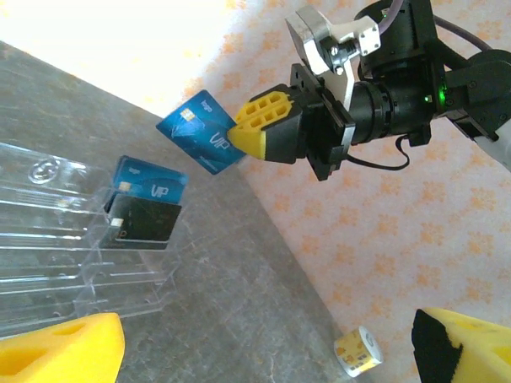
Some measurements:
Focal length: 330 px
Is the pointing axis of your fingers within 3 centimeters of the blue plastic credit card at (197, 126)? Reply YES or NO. NO.
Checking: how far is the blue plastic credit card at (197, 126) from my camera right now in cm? 28 centimeters.
